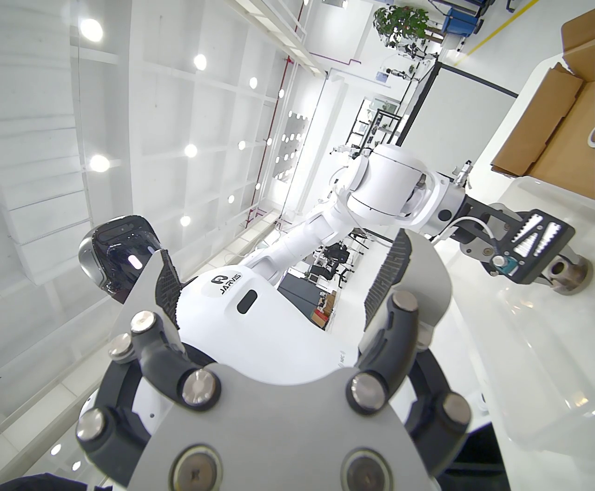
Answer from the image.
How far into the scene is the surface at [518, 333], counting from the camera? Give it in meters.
0.298
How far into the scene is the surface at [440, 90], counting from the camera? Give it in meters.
0.802
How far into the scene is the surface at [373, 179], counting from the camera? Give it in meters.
0.306
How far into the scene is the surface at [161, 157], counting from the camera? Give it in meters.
4.267
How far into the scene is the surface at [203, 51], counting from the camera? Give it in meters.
4.025
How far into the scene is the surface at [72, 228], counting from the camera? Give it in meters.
3.718
